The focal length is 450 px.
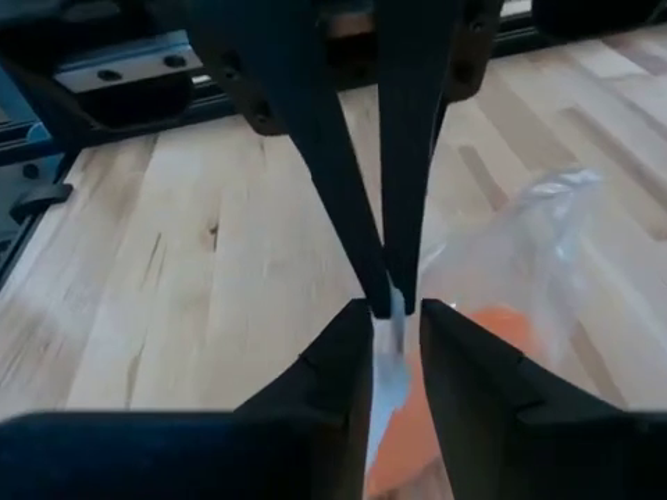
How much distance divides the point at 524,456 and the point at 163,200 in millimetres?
429

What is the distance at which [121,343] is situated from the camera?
31.6 centimetres

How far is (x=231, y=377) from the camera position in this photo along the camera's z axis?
27.9cm

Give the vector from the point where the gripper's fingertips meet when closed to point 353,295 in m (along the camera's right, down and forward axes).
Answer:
(-0.002, 0.012, 0.198)

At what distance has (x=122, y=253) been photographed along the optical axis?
38.8 centimetres

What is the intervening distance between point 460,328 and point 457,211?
0.898 feet

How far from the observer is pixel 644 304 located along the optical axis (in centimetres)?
25.7

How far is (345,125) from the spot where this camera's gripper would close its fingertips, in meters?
0.049

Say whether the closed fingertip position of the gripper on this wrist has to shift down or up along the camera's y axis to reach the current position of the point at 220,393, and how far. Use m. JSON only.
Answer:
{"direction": "down", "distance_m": 0.067}

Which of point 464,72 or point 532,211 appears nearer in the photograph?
point 464,72

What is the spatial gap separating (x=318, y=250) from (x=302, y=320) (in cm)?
6.5

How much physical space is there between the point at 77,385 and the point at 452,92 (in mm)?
291

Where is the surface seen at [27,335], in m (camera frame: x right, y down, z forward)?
(-0.224, 0.063, 0.340)

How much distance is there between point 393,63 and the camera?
0.101 meters

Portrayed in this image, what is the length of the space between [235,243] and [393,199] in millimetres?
282

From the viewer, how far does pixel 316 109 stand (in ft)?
0.343

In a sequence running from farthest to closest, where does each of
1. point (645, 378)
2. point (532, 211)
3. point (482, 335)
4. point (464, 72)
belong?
1. point (532, 211)
2. point (645, 378)
3. point (464, 72)
4. point (482, 335)

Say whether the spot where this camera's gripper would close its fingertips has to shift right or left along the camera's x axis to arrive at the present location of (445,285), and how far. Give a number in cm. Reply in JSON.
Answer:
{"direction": "right", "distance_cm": 5.9}

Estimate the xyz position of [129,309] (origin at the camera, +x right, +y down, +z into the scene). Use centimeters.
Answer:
(-14.9, 4.3, 33.8)

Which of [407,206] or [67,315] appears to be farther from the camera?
[67,315]

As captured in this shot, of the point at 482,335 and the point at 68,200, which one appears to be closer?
the point at 482,335

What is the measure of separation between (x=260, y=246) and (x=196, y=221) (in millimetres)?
77

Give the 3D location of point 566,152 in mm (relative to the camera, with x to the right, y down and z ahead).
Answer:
(197, -83, 371)

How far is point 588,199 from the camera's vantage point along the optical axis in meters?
0.328

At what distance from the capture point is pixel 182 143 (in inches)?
20.01

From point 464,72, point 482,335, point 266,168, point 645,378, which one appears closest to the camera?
point 482,335

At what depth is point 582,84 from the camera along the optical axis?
1.455ft
